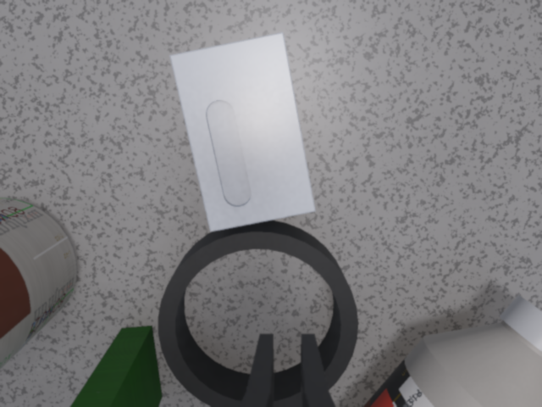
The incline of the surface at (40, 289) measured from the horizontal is 90°.
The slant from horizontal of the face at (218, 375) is 90°.
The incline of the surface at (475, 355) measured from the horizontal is 70°.
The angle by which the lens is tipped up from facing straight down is 12°.
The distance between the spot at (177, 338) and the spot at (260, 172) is 8.9 cm.
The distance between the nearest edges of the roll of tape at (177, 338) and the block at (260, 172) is 0.6 cm.
